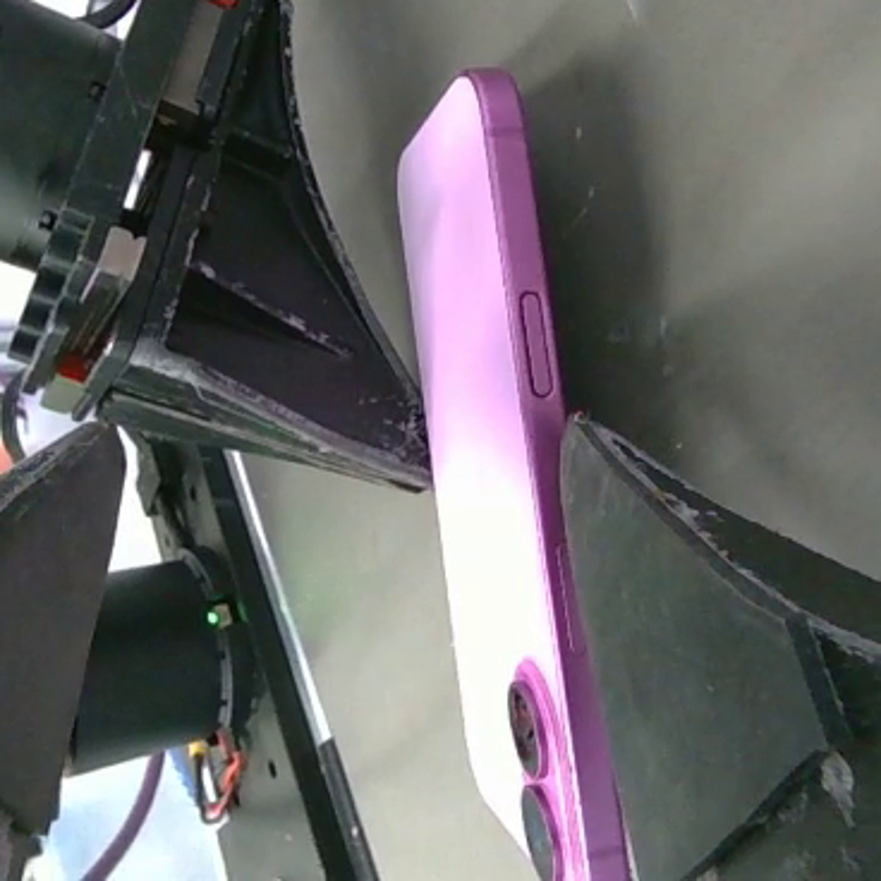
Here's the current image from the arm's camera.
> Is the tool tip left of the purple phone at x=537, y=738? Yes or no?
yes
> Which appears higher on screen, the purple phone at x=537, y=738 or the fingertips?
the fingertips
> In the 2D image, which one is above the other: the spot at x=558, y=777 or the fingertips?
the fingertips
